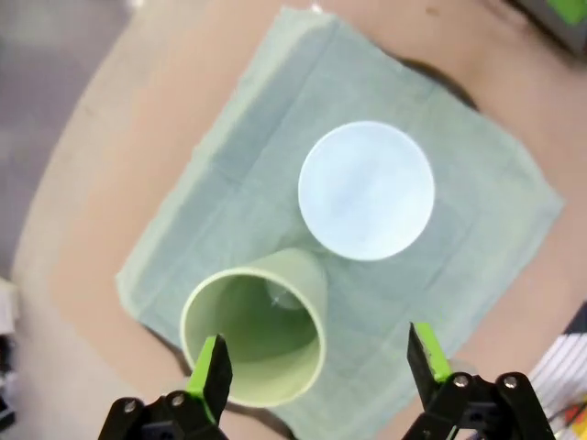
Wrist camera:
In this image, the depth of the spot at [192, 257] is roughly 0.352 m.
In camera coordinates, the spot at [305, 256] has a depth of 0.312 m.
The spot at [345, 349] has a depth from the camera of 0.332 m.
The spot at [173, 356] sits deeper in the scene than the spot at [459, 104], by 0.075 m.
The range from the camera to the spot at [348, 316] is 0.331 m.
